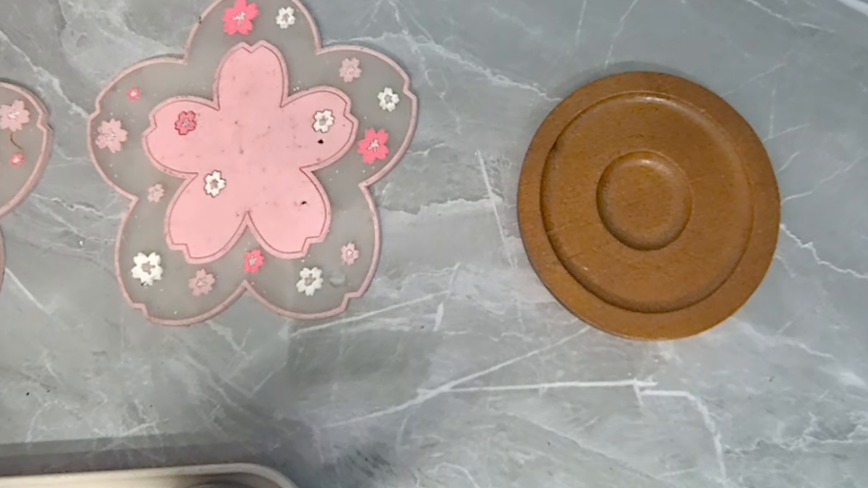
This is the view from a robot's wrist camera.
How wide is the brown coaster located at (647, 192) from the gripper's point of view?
Around 10.9 cm

